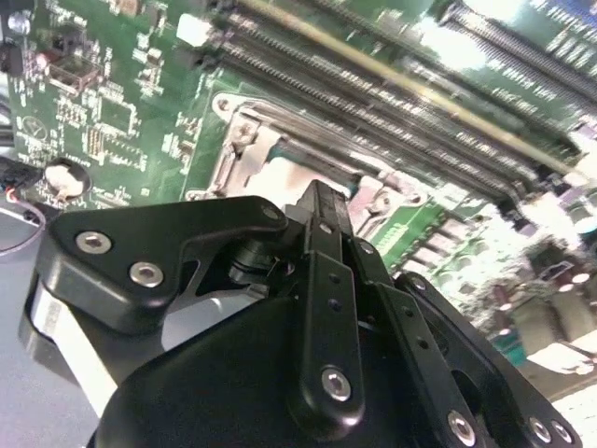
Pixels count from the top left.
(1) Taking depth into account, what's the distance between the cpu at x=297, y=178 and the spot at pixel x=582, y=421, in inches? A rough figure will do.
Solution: 7 in
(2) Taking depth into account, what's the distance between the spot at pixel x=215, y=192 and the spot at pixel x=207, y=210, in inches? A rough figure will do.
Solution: 3 in
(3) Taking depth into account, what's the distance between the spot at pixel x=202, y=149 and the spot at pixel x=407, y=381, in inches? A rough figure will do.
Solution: 5 in
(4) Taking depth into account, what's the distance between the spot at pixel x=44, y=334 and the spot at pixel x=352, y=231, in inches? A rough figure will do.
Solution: 4 in
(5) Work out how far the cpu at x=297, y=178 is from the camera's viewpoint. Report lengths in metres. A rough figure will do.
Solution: 0.17 m
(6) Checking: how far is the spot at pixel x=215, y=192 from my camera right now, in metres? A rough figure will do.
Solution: 0.18 m
